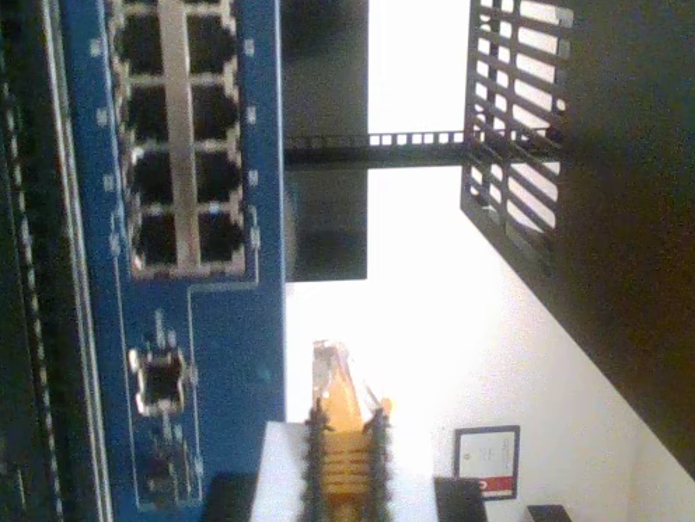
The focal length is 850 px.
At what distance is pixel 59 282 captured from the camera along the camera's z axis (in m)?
0.183

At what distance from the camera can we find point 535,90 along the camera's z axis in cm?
49.9

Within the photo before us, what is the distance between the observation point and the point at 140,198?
0.190 metres

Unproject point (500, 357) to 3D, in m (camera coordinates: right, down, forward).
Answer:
(0.559, 0.350, 3.107)

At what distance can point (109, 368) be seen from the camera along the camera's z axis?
20.1 centimetres

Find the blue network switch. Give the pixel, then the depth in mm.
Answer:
(198,204), 192 mm

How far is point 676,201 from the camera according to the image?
1.076ft

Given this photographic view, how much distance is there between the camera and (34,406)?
191 mm

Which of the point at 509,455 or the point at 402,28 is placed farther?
the point at 509,455

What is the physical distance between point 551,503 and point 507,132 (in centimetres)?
320.0

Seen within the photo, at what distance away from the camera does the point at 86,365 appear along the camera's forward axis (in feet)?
0.628

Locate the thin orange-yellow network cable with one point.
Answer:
[342,472]

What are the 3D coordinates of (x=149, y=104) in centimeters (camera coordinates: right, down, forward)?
(-4.2, -3.3, 18.3)

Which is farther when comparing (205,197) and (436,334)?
(436,334)

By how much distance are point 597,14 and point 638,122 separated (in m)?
0.066

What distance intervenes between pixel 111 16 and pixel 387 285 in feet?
9.037

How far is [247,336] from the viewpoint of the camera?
0.672 ft

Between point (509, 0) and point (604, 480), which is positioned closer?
point (509, 0)
